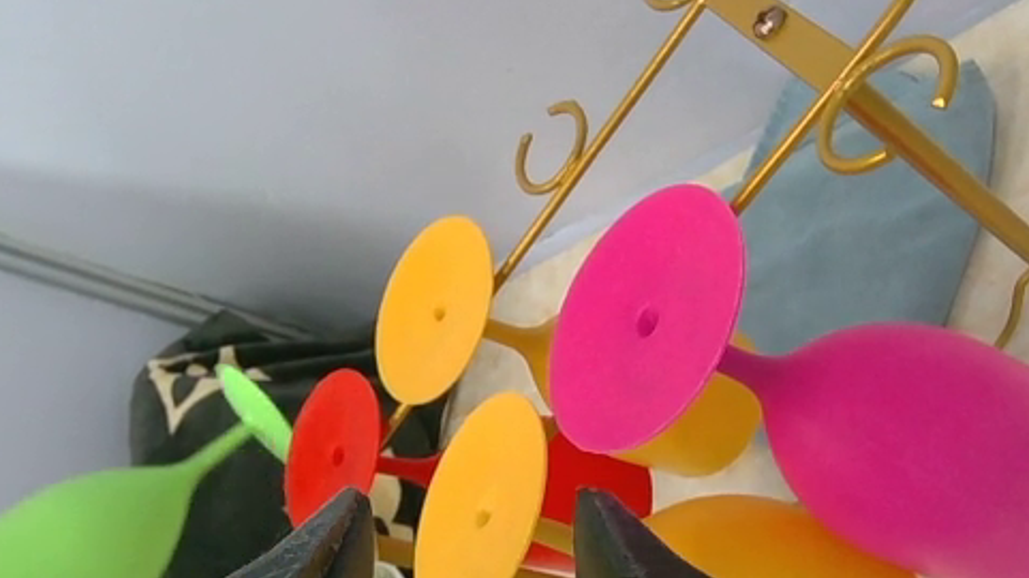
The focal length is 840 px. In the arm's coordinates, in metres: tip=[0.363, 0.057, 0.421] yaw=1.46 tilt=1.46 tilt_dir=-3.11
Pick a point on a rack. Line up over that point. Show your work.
Rack: at (771, 22)
Spot straight below the gripper: below the image
Offset right in the image ≈ 0.044 m
Offset up in the image ≈ 0.142 m
Image right, in the arm's axes = (cos(yaw), sin(yaw)) = (cos(1.46), sin(1.46)) = (0.111, 0.994)
Image up, in the arm's axes = (-sin(yaw), cos(yaw)) = (-0.994, 0.111)
Move = offset right × image right + offset up × image up = 0.044 × (0.111, 0.994) + 0.142 × (-0.994, 0.111) = (-0.136, 0.059) m
Target = tip + move = (0.363, 0.057) + (-0.136, 0.059) = (0.227, 0.116) m
Length of the move = √((-0.136)² + 0.059²) = 0.148 m
Already lined up (within 0.02 m)? 0.148 ≥ 0.02, so no
